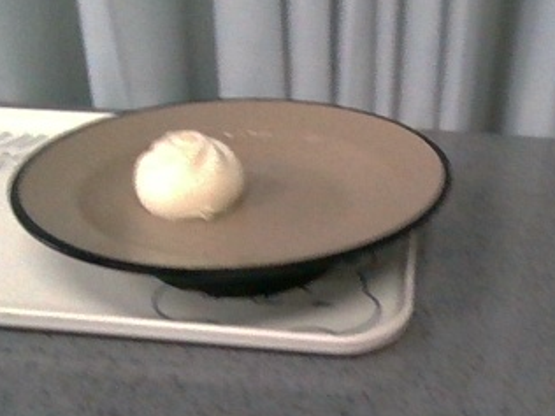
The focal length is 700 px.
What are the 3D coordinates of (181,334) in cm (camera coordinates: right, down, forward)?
(-4.2, 5.7, 31.4)

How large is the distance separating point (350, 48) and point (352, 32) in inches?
0.50

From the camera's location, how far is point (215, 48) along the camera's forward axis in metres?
0.627

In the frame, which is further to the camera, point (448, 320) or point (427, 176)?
point (427, 176)

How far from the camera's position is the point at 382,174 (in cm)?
41.1

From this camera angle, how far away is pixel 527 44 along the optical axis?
562mm

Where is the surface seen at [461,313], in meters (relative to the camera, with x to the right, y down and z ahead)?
(0.092, 0.053, 0.341)

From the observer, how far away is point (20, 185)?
368mm

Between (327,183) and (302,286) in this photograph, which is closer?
(302,286)

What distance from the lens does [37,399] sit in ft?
0.961

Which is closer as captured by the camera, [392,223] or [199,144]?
[392,223]

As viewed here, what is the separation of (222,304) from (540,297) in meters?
0.165

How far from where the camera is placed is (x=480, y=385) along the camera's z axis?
288 mm

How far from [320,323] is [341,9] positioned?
309 millimetres

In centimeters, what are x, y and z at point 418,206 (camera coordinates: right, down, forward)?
(7.1, -0.1, 34.7)

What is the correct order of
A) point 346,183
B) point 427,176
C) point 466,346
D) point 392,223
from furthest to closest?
point 346,183, point 427,176, point 392,223, point 466,346

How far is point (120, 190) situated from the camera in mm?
403

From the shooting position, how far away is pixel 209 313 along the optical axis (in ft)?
1.120

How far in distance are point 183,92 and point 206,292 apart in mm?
329

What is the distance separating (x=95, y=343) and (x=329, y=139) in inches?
8.04

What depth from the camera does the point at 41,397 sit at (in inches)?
11.57

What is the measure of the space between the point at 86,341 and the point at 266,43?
329 mm

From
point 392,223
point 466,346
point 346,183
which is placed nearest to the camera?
point 466,346
